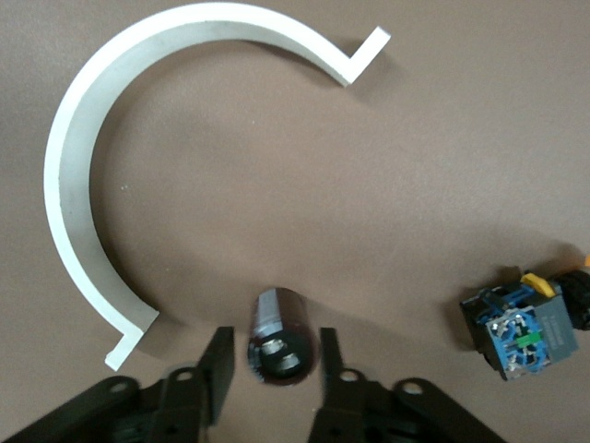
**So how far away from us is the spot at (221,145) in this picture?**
17.3 cm

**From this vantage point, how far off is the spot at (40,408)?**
19.1 cm

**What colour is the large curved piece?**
The large curved piece is white.

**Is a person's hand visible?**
No, there is no person's hand in view.

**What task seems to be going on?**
The gripper seems to be about to pick up the dark, shiny cylinder between its fingers.

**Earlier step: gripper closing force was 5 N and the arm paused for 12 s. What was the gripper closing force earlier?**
The gripper closing force was 5 N.

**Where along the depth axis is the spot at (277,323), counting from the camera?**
14.2 cm

